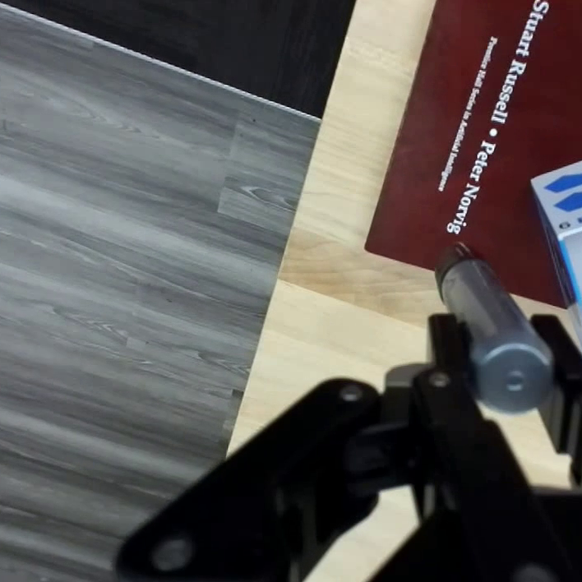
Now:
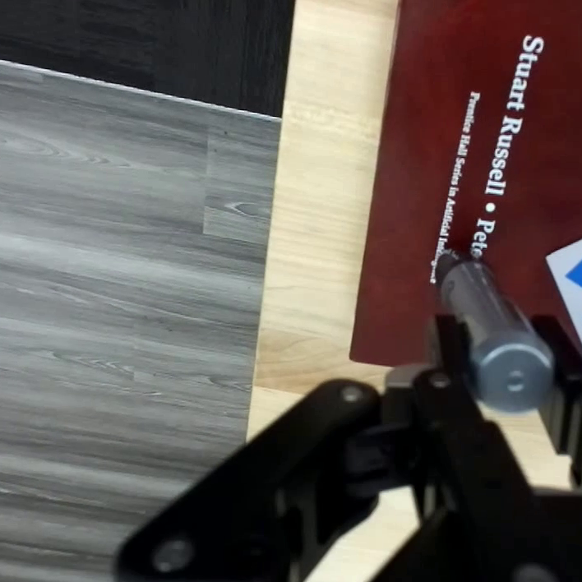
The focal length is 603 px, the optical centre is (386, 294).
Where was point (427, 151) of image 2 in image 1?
[451, 80]
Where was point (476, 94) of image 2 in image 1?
[494, 38]
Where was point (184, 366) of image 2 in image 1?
[177, 338]
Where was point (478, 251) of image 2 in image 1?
[479, 169]
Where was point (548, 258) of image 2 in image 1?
[533, 180]
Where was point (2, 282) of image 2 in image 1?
[18, 232]
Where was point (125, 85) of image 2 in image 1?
[168, 63]
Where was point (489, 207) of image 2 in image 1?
[492, 132]
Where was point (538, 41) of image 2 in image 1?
[545, 4]
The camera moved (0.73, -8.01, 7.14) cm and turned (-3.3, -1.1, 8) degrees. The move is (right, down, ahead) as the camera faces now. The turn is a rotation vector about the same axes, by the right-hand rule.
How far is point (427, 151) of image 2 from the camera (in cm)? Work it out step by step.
In image 1: (451, 80)
Lens distortion: small
With the camera's turn undone = (451, 80) rotated by (3.3, 1.1, -8) degrees = (431, 32)
Parallax in y = 32 - 151 = -119 px
Pixels from centre = 32 - 294 = -262 px
Depth = (focal length * move down - pixels from centre * move ahead) / parallax = (603 * (-8.01) - (-262) * 7.14) / (-119) = (-4830.03 - (-1870.68)) / (-119) = -2959.35 / (-119) = 24.9 cm
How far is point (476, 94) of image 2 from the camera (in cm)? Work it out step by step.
In image 1: (494, 38)
Lens distortion: small
With the camera's turn undone = (494, 38) rotated by (3.3, 1.1, -8) degrees = (469, -19)
Parallax in y = -19 - 94 = -113 px
Pixels from centre = -19 - 294 = -313 px
Depth = (focal length * move down - pixels from centre * move ahead) / parallax = (603 * (-8.01) - (-313) * 7.14) / (-113) = (-4830.03 - (-2234.82)) / (-113) = -2595.21 / (-113) = 23.0 cm
